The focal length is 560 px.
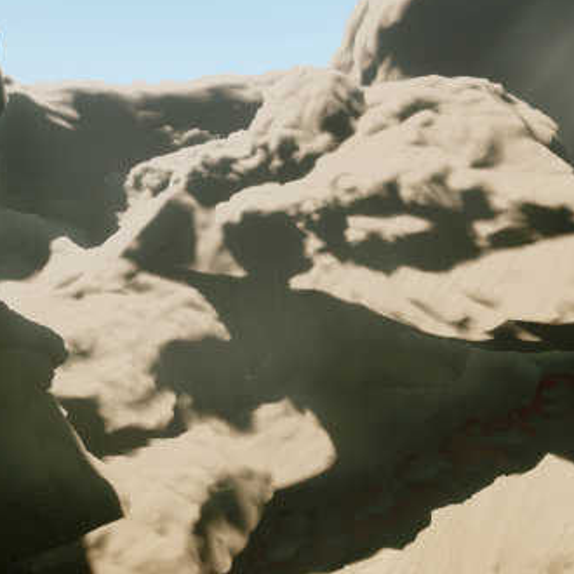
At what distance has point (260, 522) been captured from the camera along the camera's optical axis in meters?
31.0

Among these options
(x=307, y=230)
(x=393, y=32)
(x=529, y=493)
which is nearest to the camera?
(x=529, y=493)

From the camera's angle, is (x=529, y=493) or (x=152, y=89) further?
(x=152, y=89)

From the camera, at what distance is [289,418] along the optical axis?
35713 millimetres

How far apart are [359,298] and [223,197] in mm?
17662

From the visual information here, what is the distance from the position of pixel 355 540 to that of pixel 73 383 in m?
18.9

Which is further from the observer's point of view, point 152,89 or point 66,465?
point 152,89

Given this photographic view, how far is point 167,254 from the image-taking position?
44.2m

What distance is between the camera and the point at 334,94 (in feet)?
155

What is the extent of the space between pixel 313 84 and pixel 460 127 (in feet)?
50.4

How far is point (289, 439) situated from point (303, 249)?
536 inches

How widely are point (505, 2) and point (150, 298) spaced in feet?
207

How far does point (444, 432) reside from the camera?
42.5 meters

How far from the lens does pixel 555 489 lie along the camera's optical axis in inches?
892

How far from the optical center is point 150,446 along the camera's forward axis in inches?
1167

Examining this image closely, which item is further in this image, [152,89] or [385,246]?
[152,89]

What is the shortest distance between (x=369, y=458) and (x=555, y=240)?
1670 centimetres

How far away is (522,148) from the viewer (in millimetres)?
35435

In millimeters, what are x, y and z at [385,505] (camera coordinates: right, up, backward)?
(6272, -14046, -34154)

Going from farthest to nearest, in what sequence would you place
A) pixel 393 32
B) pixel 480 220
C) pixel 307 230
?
1. pixel 393 32
2. pixel 307 230
3. pixel 480 220

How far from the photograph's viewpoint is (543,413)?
49347 millimetres

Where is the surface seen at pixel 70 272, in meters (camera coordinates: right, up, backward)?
(-16.12, 0.89, -41.41)

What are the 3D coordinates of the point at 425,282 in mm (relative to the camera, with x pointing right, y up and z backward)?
(7800, 49, -32196)
